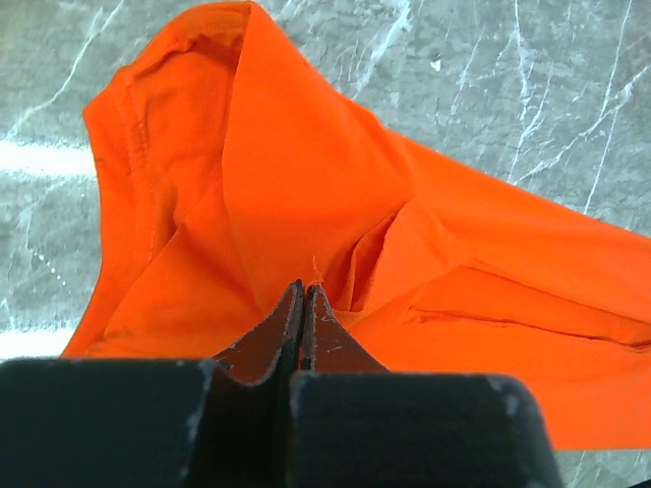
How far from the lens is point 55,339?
0.719 feet

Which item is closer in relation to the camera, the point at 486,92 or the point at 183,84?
the point at 183,84

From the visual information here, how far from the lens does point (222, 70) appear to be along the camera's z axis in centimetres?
23.3

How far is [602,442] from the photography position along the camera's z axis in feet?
1.358

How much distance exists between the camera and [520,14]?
32.9 cm

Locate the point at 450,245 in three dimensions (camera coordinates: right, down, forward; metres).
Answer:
(0.094, -0.001, 0.297)

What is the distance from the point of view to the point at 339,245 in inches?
10.33

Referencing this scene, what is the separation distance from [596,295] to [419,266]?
0.213 m

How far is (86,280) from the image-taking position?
223 mm

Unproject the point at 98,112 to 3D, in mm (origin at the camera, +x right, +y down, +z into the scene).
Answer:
(-120, -72, 210)

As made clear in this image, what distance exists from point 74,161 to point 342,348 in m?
0.202

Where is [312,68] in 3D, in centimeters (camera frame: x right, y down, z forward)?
(-0.7, -10.9, 24.4)

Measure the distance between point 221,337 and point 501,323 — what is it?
23.8 cm

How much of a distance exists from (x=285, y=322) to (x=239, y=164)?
0.495 ft

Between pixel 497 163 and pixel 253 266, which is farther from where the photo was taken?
pixel 497 163

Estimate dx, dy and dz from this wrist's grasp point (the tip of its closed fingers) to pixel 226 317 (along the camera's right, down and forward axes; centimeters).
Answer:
(-5.4, 2.6, 9.5)

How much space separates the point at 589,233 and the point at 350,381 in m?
0.413

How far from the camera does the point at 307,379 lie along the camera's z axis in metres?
0.033

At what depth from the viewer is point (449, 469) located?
0.095 feet

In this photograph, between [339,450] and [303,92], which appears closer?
[339,450]

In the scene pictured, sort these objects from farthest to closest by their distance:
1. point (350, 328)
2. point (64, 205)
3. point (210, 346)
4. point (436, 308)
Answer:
point (436, 308) → point (350, 328) → point (210, 346) → point (64, 205)

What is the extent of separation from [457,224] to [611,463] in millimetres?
361

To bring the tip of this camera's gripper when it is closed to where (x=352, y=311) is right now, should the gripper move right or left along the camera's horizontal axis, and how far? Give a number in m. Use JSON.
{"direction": "right", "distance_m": 0.025}

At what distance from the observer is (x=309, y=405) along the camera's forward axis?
1.26 inches

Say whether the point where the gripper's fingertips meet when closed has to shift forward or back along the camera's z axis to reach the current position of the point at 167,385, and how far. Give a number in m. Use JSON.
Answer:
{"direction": "back", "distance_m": 0.116}

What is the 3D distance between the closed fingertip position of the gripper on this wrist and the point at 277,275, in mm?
102

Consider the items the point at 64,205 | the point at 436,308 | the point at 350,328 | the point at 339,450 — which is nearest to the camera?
the point at 339,450
